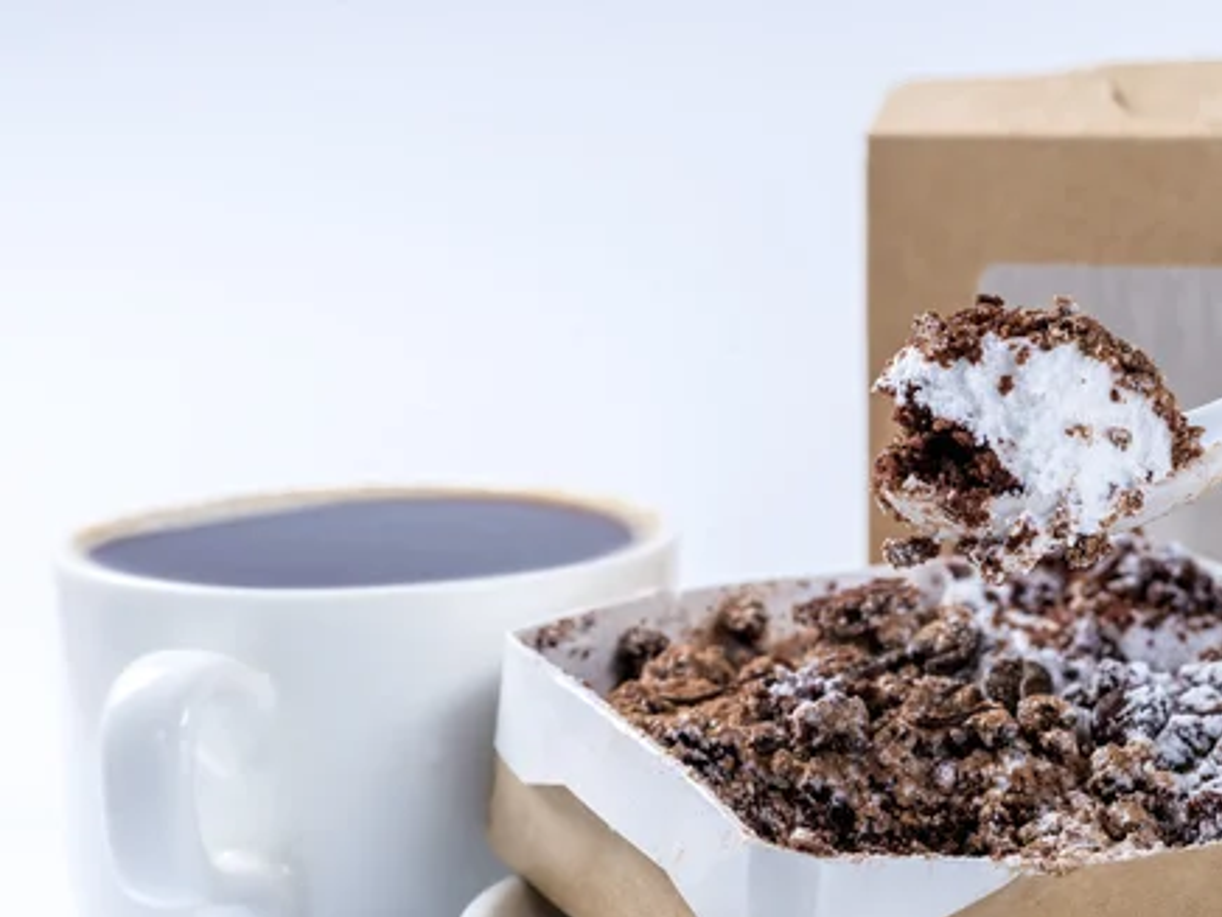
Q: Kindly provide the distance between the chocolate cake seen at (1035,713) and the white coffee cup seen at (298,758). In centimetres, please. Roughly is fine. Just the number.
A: 11
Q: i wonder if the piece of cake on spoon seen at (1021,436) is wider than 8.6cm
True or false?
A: False
